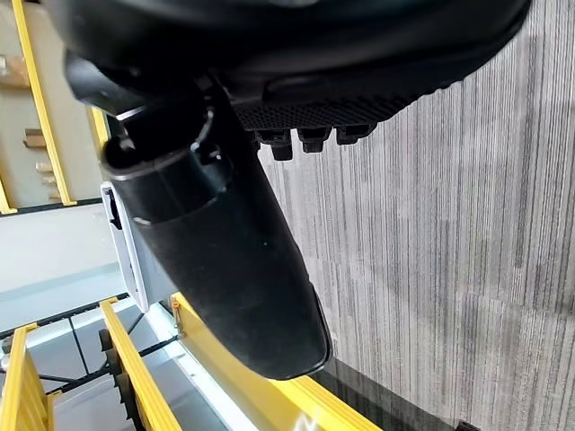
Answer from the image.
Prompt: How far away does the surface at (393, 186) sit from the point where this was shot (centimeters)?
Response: 63.6 cm

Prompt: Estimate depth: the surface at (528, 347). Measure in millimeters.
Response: 495 mm

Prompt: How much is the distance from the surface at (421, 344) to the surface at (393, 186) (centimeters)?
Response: 38.7 cm

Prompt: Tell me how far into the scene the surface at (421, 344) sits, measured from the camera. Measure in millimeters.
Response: 659 mm

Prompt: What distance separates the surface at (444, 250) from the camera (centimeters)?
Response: 57.9 cm

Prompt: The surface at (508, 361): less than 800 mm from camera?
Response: yes

